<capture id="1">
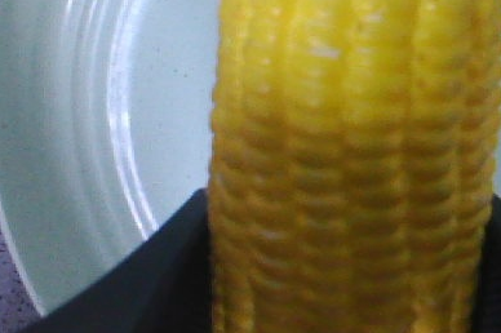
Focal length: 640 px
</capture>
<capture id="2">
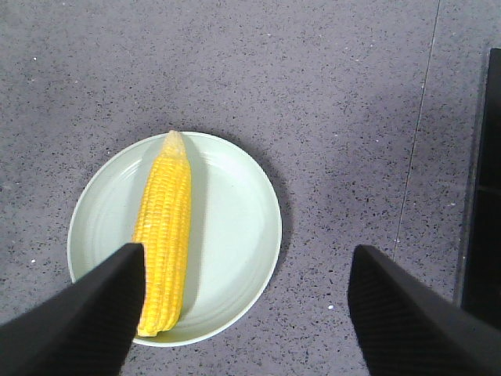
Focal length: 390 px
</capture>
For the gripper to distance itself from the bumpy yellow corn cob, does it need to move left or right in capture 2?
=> right
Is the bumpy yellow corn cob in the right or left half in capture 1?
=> right
